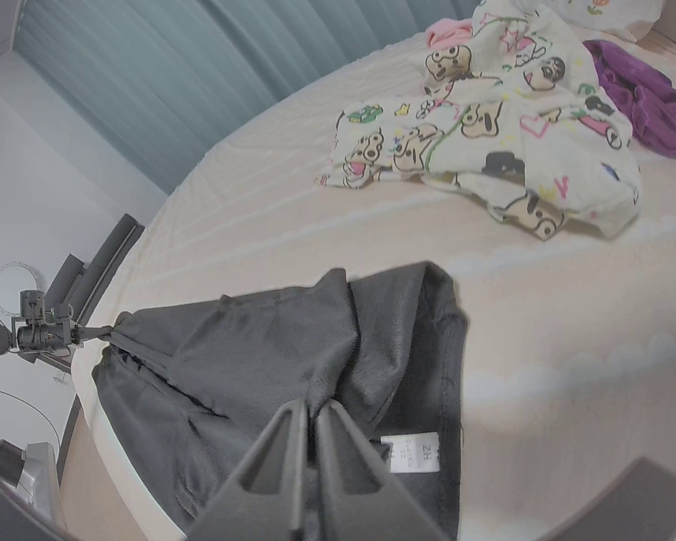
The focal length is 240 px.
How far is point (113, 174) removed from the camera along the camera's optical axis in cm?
160.3

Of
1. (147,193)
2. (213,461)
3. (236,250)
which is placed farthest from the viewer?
(147,193)

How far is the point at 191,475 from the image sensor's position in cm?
12.2

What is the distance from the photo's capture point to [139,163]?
1.76 metres

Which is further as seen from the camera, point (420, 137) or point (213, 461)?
point (420, 137)

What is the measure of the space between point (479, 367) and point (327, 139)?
1.278 ft

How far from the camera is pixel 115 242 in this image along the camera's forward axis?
5.297 ft

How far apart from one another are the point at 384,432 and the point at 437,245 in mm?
126

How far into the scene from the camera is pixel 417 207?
19.8 centimetres

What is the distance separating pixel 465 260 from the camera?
0.15 metres

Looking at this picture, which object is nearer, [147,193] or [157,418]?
[157,418]

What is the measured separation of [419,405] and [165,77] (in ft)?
6.90

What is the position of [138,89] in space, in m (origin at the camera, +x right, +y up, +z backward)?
(-1.426, 1.393, -1.137)

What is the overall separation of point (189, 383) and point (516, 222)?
11.43 inches

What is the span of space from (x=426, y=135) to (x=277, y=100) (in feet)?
4.98

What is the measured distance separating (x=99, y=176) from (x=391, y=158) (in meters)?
2.73

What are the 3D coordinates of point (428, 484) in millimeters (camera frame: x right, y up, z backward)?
(47, -101, -88)

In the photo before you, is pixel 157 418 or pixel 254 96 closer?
pixel 157 418

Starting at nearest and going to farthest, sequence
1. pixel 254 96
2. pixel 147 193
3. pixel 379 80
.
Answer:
pixel 379 80 → pixel 254 96 → pixel 147 193

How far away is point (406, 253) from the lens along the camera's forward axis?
17.7cm

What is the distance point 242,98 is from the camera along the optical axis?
4.180ft

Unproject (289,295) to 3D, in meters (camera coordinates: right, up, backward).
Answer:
(-0.039, -0.020, -0.190)

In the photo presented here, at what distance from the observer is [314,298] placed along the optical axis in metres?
0.17
